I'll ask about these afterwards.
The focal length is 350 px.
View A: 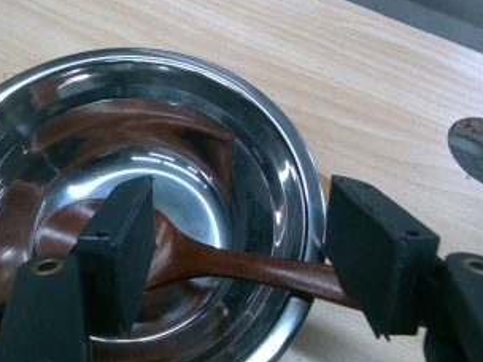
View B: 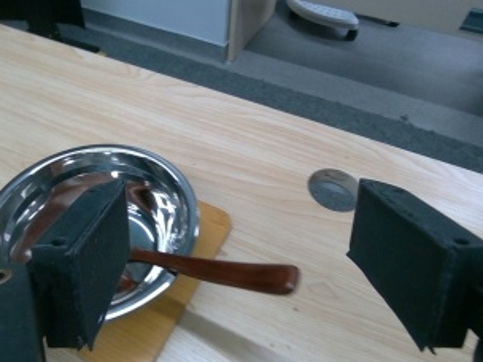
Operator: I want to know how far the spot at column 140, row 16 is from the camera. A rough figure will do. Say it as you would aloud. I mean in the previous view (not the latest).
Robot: Twenty-two centimetres.
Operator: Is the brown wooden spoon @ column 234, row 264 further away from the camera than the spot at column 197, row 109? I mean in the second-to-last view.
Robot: No.
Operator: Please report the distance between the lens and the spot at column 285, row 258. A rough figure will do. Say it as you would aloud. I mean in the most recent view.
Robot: Twenty-seven centimetres.
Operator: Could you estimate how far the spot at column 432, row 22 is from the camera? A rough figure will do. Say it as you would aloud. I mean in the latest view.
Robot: One hundred twenty centimetres.
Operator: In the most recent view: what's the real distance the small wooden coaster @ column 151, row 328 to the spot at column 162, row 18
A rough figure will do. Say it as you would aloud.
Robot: One hundred fifty-nine centimetres.
